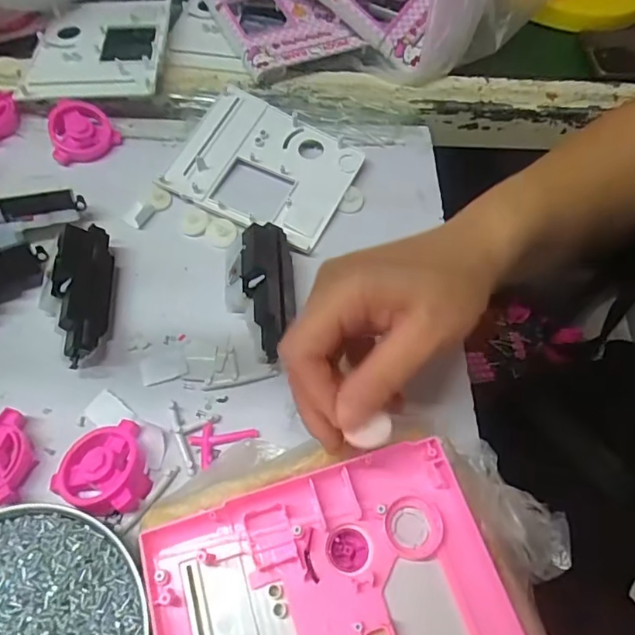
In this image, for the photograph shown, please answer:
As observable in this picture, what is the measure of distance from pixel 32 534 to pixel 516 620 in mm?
251

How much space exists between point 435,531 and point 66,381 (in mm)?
247

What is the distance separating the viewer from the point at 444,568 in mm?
271

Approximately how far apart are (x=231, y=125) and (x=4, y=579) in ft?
1.188

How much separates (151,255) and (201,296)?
5.6 centimetres

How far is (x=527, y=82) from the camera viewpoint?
0.494 metres

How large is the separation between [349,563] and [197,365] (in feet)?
0.507

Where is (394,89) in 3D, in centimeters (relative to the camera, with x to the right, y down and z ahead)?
(7.1, -20.9, 48.3)

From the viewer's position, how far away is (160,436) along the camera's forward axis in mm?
328

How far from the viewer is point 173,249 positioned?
0.403 meters

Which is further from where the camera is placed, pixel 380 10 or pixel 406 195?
pixel 380 10

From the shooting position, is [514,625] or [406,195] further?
[406,195]

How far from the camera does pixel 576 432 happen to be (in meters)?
0.384

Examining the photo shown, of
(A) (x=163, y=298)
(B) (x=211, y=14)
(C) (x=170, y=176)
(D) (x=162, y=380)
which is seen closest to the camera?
(D) (x=162, y=380)

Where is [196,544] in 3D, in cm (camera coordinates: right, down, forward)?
(-6.2, 11.6, 26.8)

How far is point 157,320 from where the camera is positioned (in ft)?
1.218

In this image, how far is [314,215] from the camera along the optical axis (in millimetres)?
416

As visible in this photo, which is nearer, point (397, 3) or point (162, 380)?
point (162, 380)

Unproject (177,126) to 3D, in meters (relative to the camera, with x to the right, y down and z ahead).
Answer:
(-0.122, -0.166, 0.459)

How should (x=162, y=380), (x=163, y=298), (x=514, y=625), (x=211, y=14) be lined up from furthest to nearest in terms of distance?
(x=211, y=14) → (x=163, y=298) → (x=162, y=380) → (x=514, y=625)

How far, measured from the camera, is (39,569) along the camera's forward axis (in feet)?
0.896

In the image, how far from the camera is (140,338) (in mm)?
363

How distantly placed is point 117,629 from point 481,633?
182 millimetres
